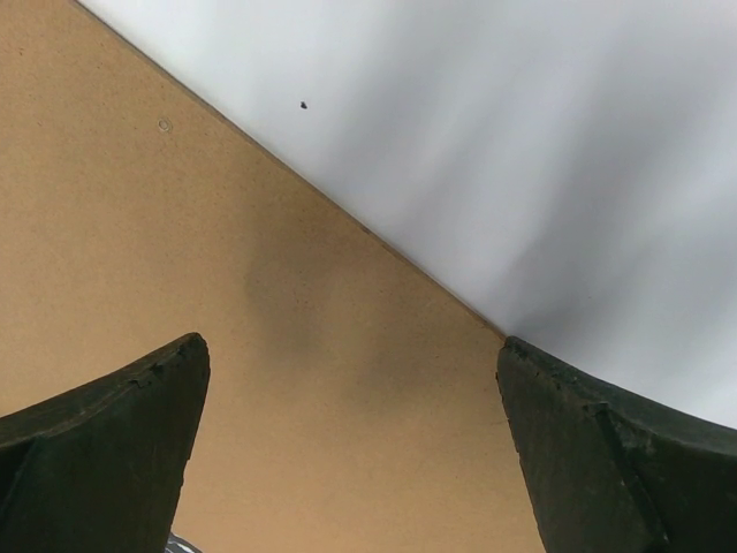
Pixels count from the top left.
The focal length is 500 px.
Q: In this picture, how far from the camera is the point at (378,118)? Report lengths in mm. Roughly is fine. Don't use digits.
A: one hundred twenty-one millimetres
Q: Give the 3D distance separating the point at (708,151) and the point at (439,509). Report lengths in mm. Roughly is fine. Don't use digits.
A: one hundred seventy millimetres
Q: So how far away from us is the point at (328,236) in this picture? Report lengths in mm. Roughly is fine. Don't use digits.
A: one hundred forty-five millimetres
Q: what depth is the point at (439,509) at
Report lengths in mm. Roughly is fine. Don't use digits.
A: two hundred ten millimetres
Q: checking depth order, the point at (708,151) or the point at (337,448) nearer the camera?
A: the point at (708,151)
Q: Which is the more distant of the point at (241,353) and the point at (234,82)?
A: the point at (241,353)
